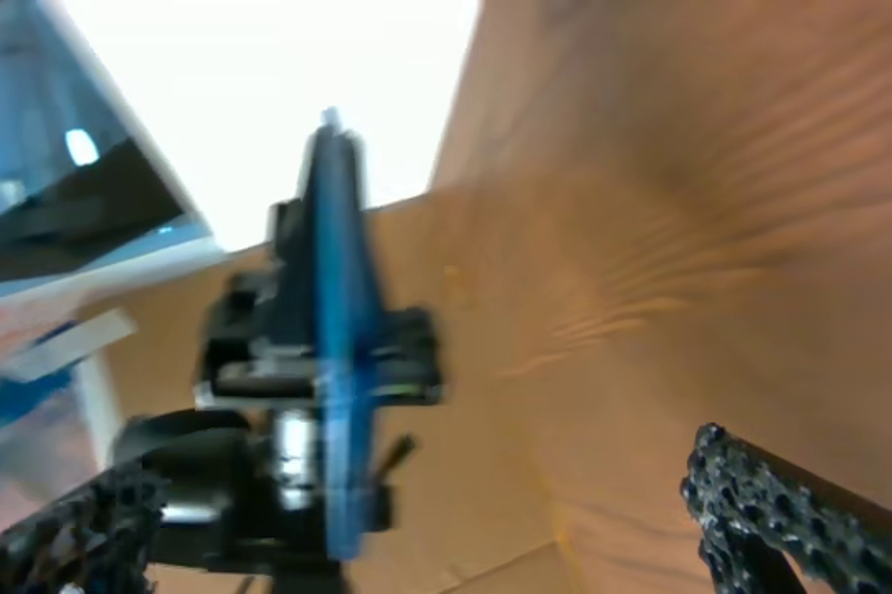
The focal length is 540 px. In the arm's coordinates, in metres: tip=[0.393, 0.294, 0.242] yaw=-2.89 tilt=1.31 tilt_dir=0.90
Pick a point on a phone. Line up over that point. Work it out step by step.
Phone: pixel (337, 312)
Where the gripper would land: right of the picture
Gap right in the picture: about -0.076 m
Gap up in the picture: about -0.069 m
Picture right, in the arm's axes = (cos(yaw), sin(yaw)) = (cos(-2.89), sin(-2.89)) = (-0.969, -0.249)
Picture up, in the arm's axes = (-sin(yaw), cos(yaw)) = (0.249, -0.969)
Move = gap right * picture right + gap up * picture up = -0.076 * (-0.969, -0.249) + (-0.069) * (0.249, -0.969) = (0.056, 0.086) m
New position = tip + move = (0.393, 0.294) + (0.056, 0.086) = (0.449, 0.380) m
Length of the move = sqrt(0.056^2 + 0.086^2) = 0.103 m
Lined up to begin with (within 0.02 m)? 0.103 >= 0.02, so no
